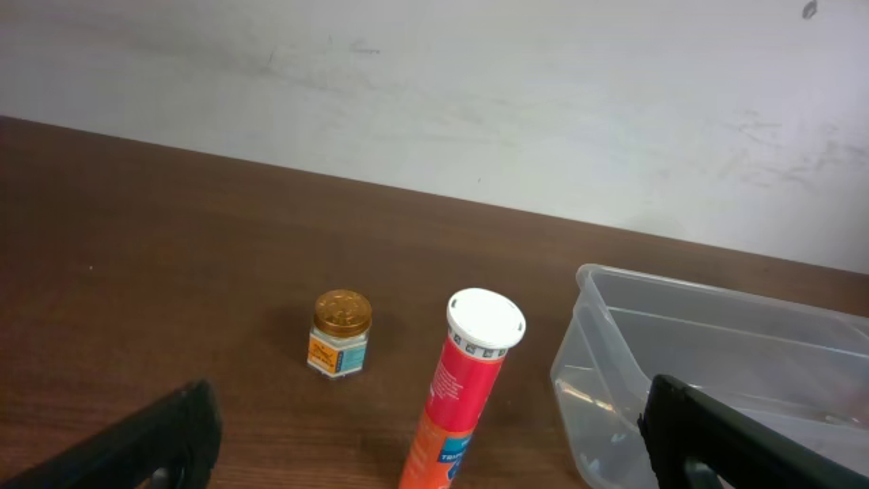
**Question:** Which side of the white cap seen at x=484, y=317, right or left in the image, would need padding to protect it from a sideways knock against the small gold-lidded jar seen at x=342, y=307?
(A) left
(B) right
**Answer:** A

**Question:** Suppose someone exchanges the positions of the small gold-lidded jar seen at x=342, y=307 and the white cap seen at x=484, y=317; where would the white cap seen at x=484, y=317 sit relative to the small gold-lidded jar seen at x=342, y=307 in the photo, right or left?
(A) left
(B) right
**Answer:** A

